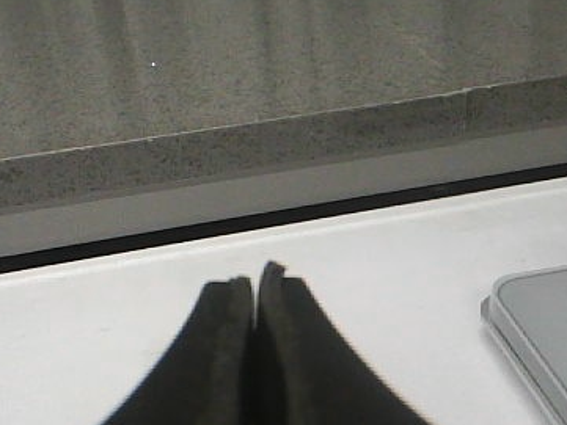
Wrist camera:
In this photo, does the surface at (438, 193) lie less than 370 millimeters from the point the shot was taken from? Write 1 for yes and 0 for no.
0
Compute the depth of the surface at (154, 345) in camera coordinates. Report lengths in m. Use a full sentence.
The estimated depth of the surface at (154, 345) from the camera is 0.500 meters.
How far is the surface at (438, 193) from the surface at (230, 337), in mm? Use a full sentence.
The vector from the surface at (438, 193) to the surface at (230, 337) has a length of 566 millimeters.
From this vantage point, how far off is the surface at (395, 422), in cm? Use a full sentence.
Along the camera's viewing axis, the surface at (395, 422) is 7.7 centimeters out.
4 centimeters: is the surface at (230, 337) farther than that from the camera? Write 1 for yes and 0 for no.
1
